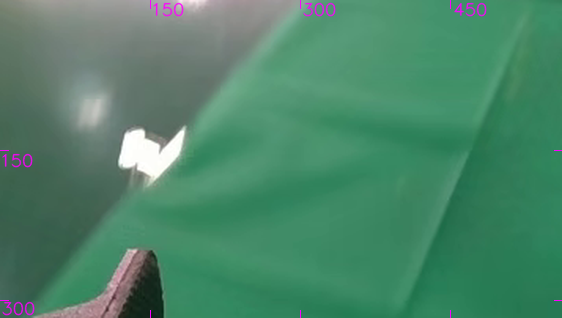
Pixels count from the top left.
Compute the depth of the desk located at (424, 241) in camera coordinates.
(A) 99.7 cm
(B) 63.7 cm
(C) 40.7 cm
B
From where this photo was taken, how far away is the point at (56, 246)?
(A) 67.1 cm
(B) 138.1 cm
A
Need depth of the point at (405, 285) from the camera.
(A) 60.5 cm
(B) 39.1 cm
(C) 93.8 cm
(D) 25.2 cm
A
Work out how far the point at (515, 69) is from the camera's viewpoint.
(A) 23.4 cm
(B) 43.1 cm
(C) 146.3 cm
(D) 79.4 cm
D
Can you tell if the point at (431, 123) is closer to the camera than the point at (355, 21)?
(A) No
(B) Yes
B
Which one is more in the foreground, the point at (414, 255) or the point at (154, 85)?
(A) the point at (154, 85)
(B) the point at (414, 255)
B
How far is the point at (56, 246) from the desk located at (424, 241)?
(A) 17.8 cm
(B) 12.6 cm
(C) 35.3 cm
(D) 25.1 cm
C
